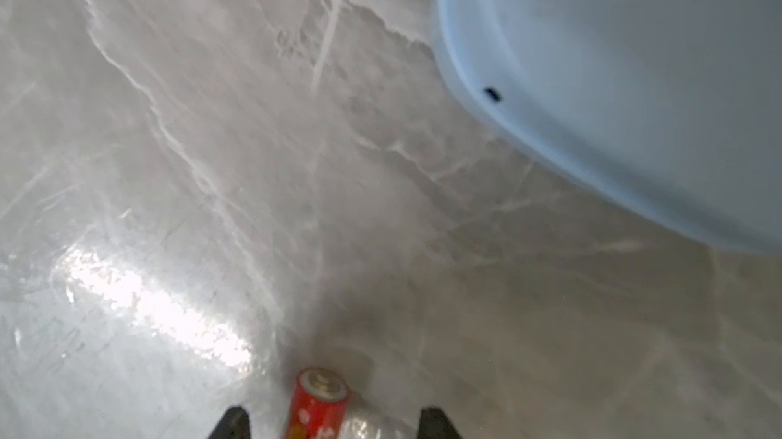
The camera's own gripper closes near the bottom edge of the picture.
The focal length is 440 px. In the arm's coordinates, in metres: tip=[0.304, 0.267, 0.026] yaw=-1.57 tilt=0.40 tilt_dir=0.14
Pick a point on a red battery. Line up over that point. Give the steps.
Red battery: pixel (317, 407)
Spot straight below the gripper: (333, 419)
Error right in the picture ~ -0.003 m
Error up in the picture ~ 0.003 m
Picture right, in the arm's axes = (cos(yaw), sin(yaw)) = (cos(-1.57), sin(-1.57)) = (0.001, -1.000)
Picture up, in the arm's axes = (-sin(yaw), cos(yaw)) = (1.000, 0.001)
Move = error right * picture right + error up * picture up = -0.003 * (0.001, -1.000) + 0.003 * (1.000, 0.001) = (0.003, 0.003) m
Goal = tip + move = (0.304, 0.267) + (0.003, 0.003) = (0.307, 0.270) m
Distance to move = sqrt(0.003**2 + 0.003**2) = 0.004 m
Already lined up (within 0.02 m)? 0.004 < 0.02, so yes
